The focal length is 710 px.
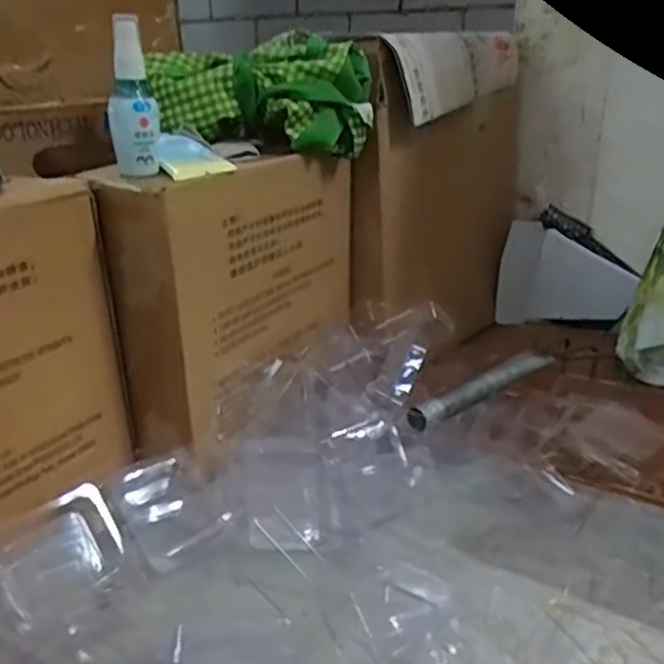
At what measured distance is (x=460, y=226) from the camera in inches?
35.98

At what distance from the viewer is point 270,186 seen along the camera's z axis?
2.114ft

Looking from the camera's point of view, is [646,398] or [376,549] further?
[646,398]

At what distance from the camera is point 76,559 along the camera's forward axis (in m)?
0.530

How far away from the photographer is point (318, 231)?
28.79 inches

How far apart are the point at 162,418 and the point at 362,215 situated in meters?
0.309

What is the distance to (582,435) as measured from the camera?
68.9 cm

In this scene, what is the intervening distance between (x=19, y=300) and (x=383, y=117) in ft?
1.332

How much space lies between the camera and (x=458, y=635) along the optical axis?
0.472m

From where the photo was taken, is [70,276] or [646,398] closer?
[70,276]

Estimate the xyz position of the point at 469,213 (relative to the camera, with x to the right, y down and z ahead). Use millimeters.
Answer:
(179, -154, 920)

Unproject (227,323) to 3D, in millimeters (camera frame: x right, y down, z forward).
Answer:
(-92, -7, 624)

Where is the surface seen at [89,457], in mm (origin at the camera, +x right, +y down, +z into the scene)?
(-207, 107, 605)

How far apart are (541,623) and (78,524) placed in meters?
0.344

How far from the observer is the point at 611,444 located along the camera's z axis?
0.680 meters

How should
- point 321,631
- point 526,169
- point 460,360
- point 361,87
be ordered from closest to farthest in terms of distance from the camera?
point 321,631, point 361,87, point 460,360, point 526,169

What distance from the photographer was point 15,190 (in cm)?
53.3

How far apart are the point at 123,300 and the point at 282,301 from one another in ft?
0.525

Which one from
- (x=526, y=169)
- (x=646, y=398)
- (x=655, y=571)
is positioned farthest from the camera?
(x=526, y=169)

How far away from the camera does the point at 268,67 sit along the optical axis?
0.670m

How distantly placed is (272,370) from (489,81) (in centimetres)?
46.7

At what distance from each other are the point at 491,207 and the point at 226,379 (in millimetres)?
492
